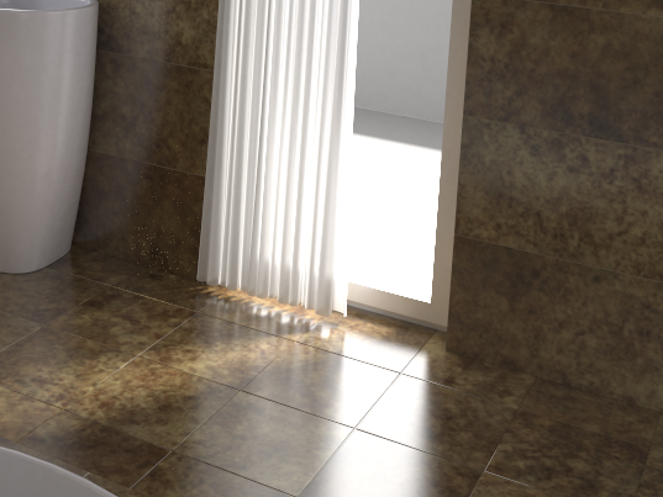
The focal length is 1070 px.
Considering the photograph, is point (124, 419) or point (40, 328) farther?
point (40, 328)

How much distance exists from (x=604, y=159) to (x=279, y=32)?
3.33 ft

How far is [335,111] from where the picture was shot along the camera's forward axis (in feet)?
10.7

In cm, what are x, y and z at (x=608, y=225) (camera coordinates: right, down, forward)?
(75, -7, 308)

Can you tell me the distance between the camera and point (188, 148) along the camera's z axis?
141 inches

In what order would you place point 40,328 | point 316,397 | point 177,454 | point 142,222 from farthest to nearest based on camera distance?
1. point 142,222
2. point 40,328
3. point 316,397
4. point 177,454

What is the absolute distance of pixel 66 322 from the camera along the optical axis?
337cm

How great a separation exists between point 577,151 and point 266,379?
1.06 m

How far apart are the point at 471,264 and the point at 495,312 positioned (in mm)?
148

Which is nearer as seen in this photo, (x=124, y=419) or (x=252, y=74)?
(x=124, y=419)

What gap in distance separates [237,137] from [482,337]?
36.7 inches

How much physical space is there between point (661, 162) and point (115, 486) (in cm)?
160

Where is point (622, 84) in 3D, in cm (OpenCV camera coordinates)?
(79, -43, 294)

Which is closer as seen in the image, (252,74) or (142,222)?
(252,74)

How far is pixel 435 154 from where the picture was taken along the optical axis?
211 inches

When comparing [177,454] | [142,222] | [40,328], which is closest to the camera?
[177,454]

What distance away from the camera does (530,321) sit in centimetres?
327

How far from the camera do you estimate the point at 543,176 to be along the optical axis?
3113 millimetres

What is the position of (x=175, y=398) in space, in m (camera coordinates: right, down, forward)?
(-0.41, 0.38, 3.03)

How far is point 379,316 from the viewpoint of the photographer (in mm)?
3591

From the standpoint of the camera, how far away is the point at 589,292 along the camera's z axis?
3170mm

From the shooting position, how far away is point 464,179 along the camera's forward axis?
3.21m

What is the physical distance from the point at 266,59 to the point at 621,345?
1.28m
